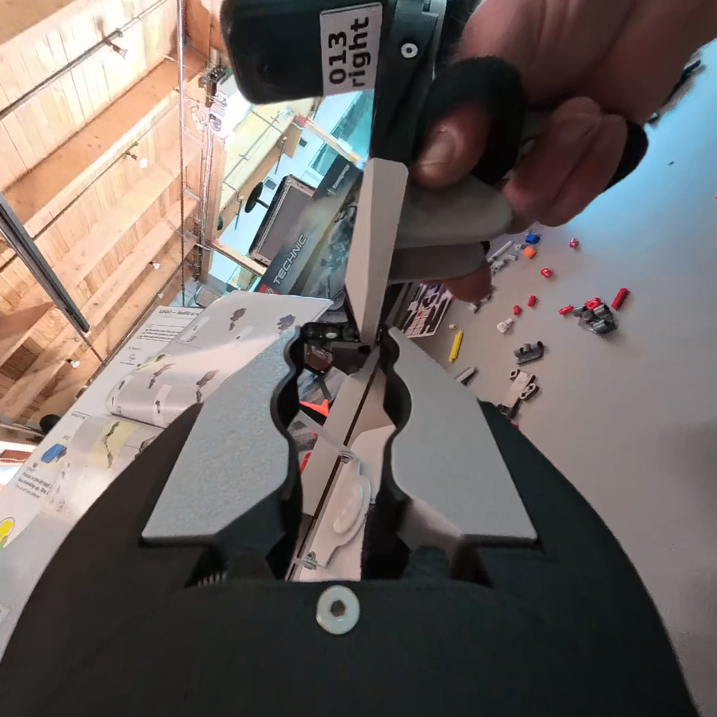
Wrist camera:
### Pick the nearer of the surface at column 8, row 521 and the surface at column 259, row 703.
surface at column 259, row 703

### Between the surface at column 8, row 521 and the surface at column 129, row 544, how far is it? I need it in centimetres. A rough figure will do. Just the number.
50

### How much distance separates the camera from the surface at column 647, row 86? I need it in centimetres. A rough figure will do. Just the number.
15

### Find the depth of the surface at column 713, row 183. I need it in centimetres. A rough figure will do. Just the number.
25

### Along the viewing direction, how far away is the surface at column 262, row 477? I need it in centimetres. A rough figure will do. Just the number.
7

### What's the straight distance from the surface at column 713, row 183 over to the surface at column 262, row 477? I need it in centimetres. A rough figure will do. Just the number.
34

